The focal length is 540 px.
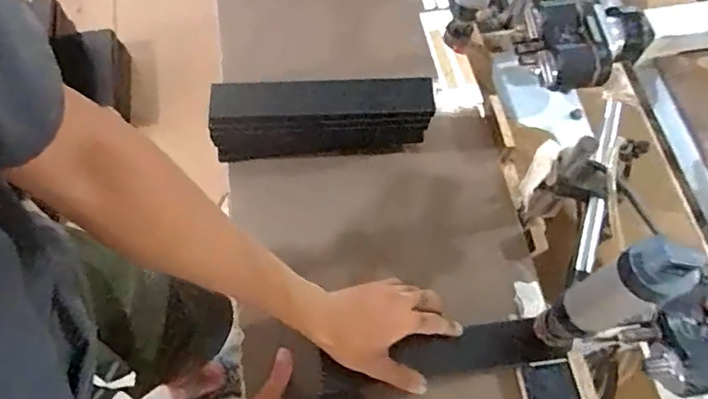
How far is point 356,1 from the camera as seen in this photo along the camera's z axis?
92.1 cm

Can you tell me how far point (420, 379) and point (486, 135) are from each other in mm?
360

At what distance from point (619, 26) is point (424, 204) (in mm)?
417

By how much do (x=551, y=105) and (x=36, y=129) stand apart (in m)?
0.760

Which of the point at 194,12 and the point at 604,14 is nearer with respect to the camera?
the point at 604,14

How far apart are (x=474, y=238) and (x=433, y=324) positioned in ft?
0.500

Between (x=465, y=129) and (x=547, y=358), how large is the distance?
319 millimetres

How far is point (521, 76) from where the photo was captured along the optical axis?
2.922 feet

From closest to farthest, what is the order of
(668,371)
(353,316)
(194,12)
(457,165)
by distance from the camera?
1. (353,316)
2. (668,371)
3. (457,165)
4. (194,12)

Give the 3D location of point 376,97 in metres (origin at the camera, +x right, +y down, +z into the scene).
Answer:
(0.026, -0.127, 0.676)

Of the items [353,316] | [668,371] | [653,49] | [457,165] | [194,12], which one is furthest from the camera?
[194,12]

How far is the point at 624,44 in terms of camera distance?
860mm

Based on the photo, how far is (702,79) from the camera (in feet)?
2.966

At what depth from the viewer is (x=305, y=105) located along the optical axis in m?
0.672

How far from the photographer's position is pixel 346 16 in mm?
903

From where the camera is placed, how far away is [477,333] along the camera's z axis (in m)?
0.682

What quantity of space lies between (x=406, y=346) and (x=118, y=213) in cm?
39.6

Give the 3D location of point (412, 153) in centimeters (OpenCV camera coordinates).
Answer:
(7.9, -6.5, 77.1)

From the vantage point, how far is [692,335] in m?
0.648

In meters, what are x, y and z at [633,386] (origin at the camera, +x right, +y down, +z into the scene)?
(0.652, 0.437, 1.355)

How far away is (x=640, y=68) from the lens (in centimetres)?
91.2

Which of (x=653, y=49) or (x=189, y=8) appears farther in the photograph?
(x=189, y=8)

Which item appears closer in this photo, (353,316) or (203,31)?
(353,316)
